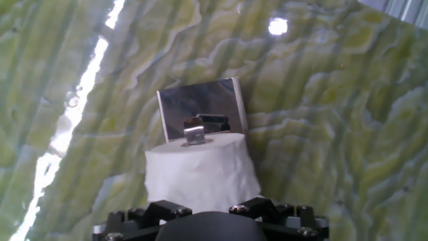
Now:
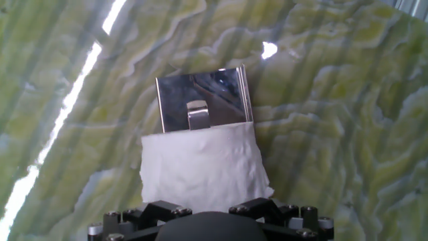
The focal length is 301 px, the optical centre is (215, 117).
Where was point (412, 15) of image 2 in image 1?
[402, 19]
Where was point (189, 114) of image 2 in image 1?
[185, 131]
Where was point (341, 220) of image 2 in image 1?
[333, 217]
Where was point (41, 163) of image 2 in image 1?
[60, 169]
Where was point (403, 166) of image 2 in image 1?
[391, 165]
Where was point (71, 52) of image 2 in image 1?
[80, 68]
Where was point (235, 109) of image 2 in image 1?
[231, 117]
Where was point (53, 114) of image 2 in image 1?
[67, 125]
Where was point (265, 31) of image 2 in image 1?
[257, 41]
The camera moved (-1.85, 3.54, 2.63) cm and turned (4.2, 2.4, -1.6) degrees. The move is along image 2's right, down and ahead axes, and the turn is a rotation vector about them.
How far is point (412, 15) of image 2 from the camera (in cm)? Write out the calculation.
Same point in image 1: (402, 19)
Lens distortion: small
Corrected for the turn = (402, 19) rotated by (-4.2, -2.4, 1.6) degrees = (384, 50)
Shift in y = 50 - 15 = 35 px
Pixels from centre = 50 - 117 = -67 px
Depth = (focal length × move down - pixels from centre × move ahead) / shift = (301 × 3.54 - (-67) × 2.63) / 35 = (1065.54 - (-176.21)) / 35 = 1241.75 / 35 = 35.5 cm
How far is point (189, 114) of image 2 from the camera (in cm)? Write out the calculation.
Same point in image 1: (185, 131)
Lens distortion: small
Corrected for the turn = (185, 131) rotated by (-4.2, -2.4, 1.6) degrees = (171, 152)
Shift in y = 152 - 114 = 38 px
Pixels from centre = 152 - 117 = 35 px
Depth = (focal length × move down - pixels from centre × move ahead) / shift = (301 × 3.54 - 35 × 2.63) / 38 = (1065.54 - 92.05) / 38 = 973.49 / 38 = 25.6 cm
